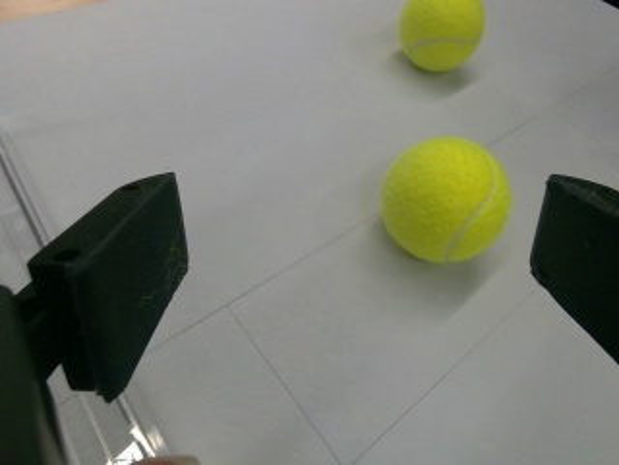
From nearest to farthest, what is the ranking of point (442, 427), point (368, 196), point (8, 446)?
point (8, 446) → point (442, 427) → point (368, 196)

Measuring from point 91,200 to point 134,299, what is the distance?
0.182 metres

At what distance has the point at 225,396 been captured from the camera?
184mm

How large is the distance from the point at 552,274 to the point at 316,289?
140 millimetres

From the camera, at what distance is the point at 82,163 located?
0.830ft

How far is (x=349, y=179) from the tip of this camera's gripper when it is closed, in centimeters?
16.3

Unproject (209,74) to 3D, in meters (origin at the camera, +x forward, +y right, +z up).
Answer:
(0.315, -0.073, 0.117)

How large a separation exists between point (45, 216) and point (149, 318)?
0.181m

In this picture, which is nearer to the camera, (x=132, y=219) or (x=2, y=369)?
(x=2, y=369)

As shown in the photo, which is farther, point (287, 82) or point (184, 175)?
point (287, 82)

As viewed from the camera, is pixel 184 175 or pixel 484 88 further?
pixel 484 88

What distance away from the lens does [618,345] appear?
7.3 centimetres

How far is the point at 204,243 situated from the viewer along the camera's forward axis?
0.748 ft

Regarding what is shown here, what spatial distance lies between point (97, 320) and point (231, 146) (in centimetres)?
21.5

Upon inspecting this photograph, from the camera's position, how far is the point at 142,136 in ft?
0.888

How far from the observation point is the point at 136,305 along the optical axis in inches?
3.20

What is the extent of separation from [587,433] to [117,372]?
21.1cm

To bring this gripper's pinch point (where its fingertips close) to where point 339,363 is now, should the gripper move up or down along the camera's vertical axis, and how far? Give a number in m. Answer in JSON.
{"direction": "down", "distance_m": 0.066}

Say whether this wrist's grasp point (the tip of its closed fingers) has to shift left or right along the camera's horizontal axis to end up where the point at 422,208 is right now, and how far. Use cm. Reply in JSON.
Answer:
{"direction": "right", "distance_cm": 4.3}

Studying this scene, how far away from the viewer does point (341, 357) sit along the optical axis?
0.199m

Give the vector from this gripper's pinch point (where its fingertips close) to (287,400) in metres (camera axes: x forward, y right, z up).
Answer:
(0.079, -0.020, -0.079)

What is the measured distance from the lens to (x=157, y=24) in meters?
0.348

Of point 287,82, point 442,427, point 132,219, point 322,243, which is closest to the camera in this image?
point 132,219

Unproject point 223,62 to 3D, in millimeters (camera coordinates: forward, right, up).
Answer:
(325, -66, 130)

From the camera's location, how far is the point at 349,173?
0.886ft

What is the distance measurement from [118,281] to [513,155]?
29.5 centimetres

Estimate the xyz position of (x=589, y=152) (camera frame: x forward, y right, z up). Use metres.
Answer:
(0.311, 0.216, 0.062)
